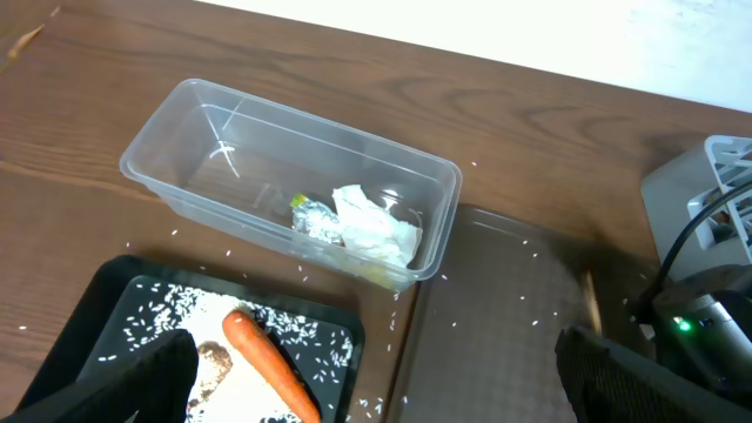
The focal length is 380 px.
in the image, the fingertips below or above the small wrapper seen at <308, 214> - below
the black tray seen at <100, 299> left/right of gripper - left
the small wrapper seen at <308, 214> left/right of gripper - left
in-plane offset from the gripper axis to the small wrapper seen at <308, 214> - 0.079 meters to the left, 0.120 meters down
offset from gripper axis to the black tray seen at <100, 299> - 0.275 meters to the left, 0.170 meters down
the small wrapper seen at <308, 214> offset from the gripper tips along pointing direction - 0.314 meters
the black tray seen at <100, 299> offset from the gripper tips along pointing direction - 0.226 meters
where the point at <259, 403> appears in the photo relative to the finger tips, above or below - below
